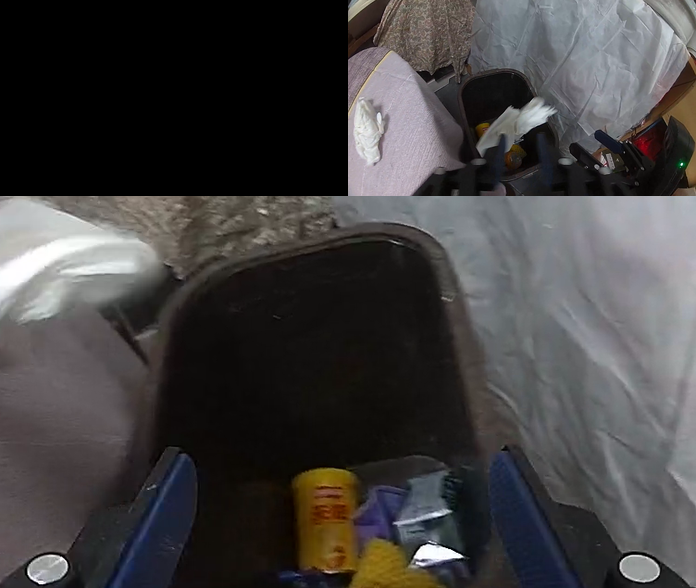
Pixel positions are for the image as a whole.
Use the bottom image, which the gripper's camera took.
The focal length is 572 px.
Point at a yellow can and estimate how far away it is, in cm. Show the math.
Position in the image: (329, 517)
Edges: (294, 521), (355, 521)
Apparent span = 355 - 294 = 61 px
True span ≈ 5.9 cm
Depth = focal length · true span / apparent span = 572 · 5.9 / 61 = 55.3 cm
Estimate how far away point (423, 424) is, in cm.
55.2
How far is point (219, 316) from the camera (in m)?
0.442
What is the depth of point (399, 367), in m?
0.494
